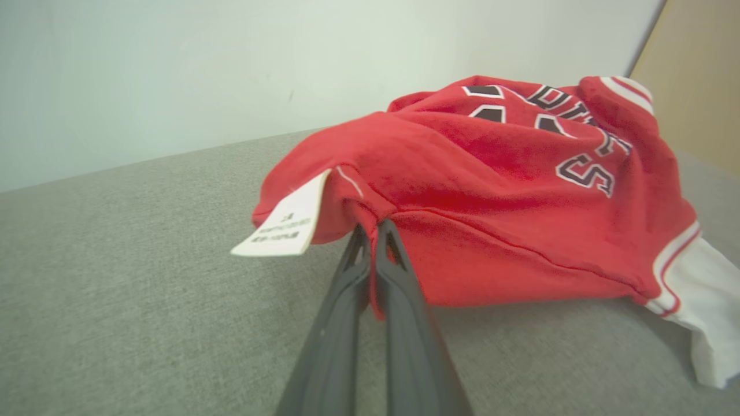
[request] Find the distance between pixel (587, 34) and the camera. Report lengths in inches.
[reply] Around 29.9 in.
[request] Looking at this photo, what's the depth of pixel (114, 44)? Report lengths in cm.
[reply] 33.2 cm or so.
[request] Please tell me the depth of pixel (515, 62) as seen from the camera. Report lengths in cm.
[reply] It's about 68.6 cm away.
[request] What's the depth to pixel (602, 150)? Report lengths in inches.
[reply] Somewhere near 8.2 in.
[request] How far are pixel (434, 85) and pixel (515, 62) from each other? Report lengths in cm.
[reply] Around 25.7 cm.
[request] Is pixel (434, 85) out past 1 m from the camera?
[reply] No.
